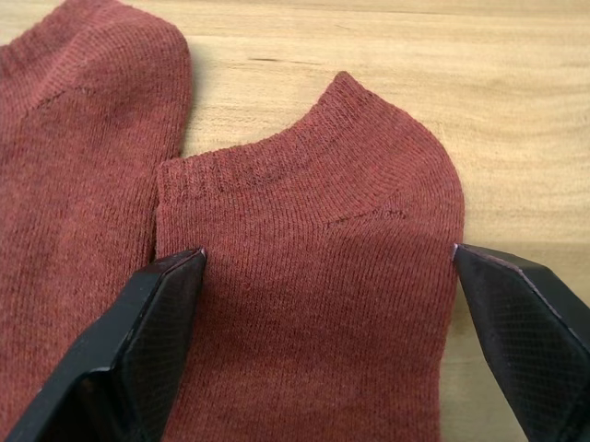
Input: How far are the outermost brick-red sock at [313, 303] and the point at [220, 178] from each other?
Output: About 1.7 inches.
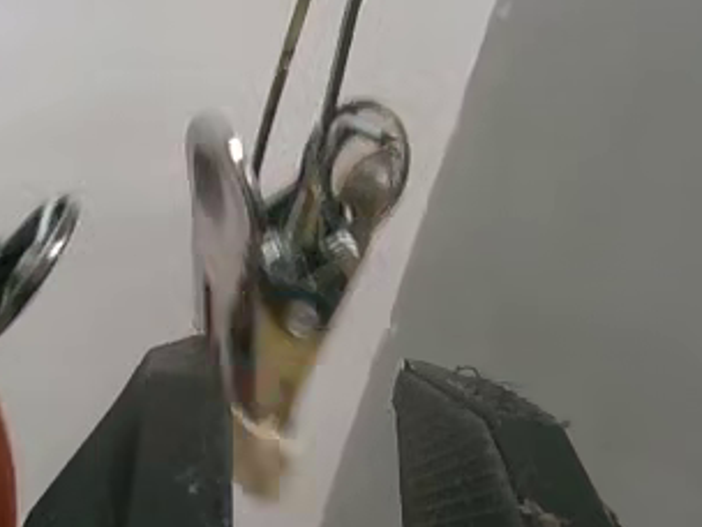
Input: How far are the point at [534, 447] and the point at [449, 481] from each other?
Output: About 0.3 inches.
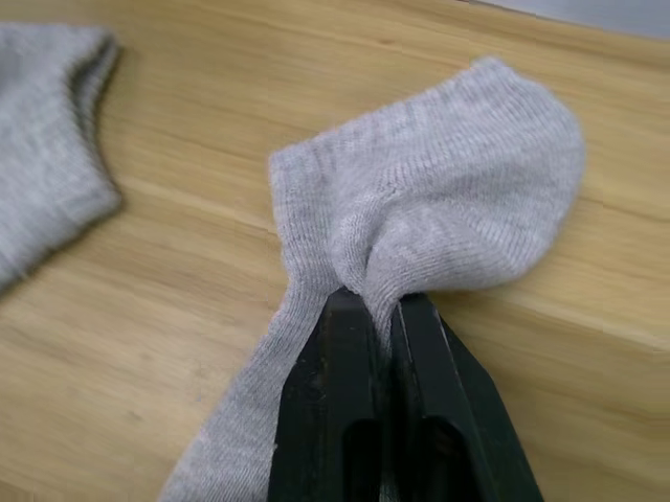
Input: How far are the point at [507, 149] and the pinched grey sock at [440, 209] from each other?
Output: About 0.8 inches.
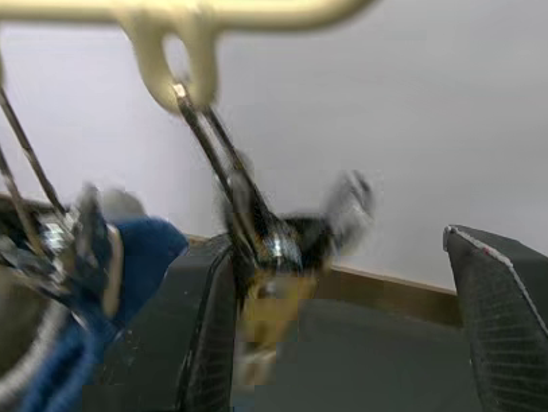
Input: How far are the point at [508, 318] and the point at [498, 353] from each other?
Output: About 0.3 inches.
